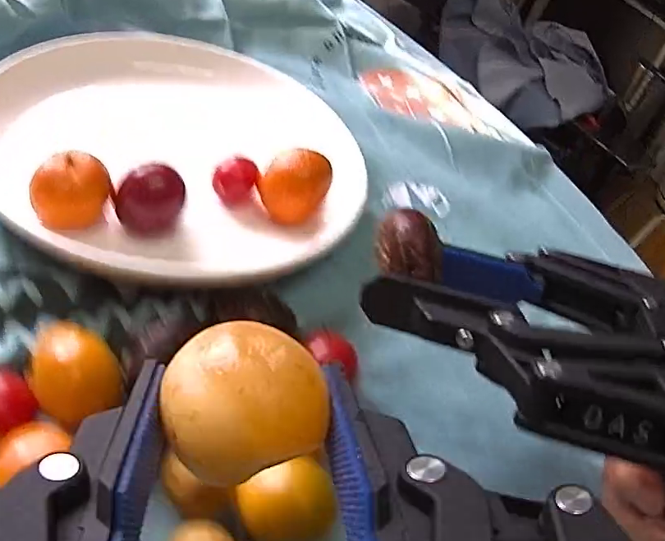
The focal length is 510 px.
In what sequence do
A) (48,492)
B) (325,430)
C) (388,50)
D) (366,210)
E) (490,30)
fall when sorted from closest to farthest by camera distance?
(48,492), (325,430), (366,210), (388,50), (490,30)

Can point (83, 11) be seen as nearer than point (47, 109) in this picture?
No

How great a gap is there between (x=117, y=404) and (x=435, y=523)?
0.148m

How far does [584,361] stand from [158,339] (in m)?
0.149

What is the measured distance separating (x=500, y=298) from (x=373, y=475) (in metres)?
0.134

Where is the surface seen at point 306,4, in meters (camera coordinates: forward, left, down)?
(0.472, 0.018, -0.274)

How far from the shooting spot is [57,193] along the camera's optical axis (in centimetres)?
21.2

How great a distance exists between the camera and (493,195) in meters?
0.401

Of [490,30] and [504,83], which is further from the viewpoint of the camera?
[490,30]

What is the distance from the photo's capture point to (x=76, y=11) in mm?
355

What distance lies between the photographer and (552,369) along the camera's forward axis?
0.389 feet

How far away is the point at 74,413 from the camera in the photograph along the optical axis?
164 millimetres

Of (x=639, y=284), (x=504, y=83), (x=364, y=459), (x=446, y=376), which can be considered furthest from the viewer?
(x=504, y=83)

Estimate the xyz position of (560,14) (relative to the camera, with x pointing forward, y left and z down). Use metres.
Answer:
(1.325, -0.752, -0.771)

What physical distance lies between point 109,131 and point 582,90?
1099 mm

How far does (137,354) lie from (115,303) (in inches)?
1.95

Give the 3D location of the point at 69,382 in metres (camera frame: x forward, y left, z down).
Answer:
(0.163, 0.094, 0.043)

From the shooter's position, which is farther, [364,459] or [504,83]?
[504,83]

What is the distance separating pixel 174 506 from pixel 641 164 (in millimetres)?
1164

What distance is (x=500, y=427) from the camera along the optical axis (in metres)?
0.255

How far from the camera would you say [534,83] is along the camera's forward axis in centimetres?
102.3

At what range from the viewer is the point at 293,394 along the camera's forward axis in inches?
3.92

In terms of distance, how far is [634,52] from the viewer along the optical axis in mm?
1183
